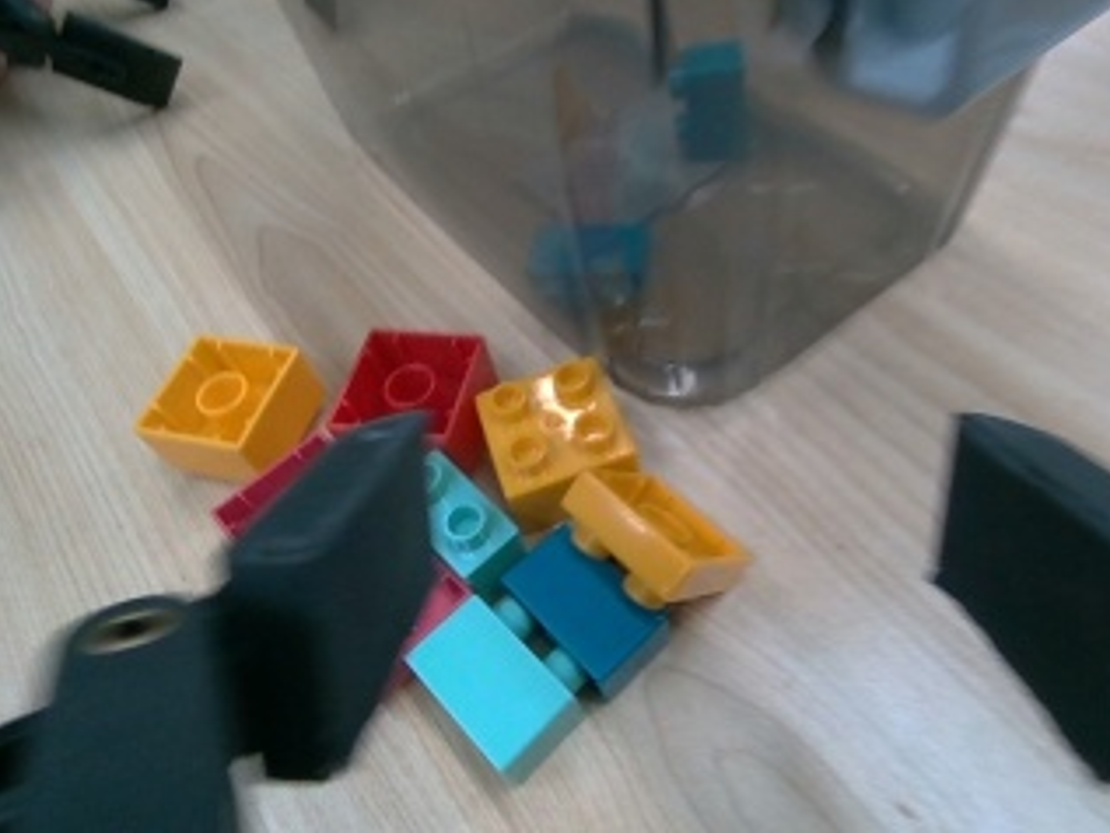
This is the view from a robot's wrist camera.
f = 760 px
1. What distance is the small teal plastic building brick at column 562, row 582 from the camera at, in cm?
15.8 cm
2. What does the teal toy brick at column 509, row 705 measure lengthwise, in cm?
3.2 cm
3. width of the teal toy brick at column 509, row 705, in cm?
1.9 cm
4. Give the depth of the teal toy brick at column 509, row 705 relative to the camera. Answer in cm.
14.6 cm
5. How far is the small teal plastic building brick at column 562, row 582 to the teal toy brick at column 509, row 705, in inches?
1.0 in
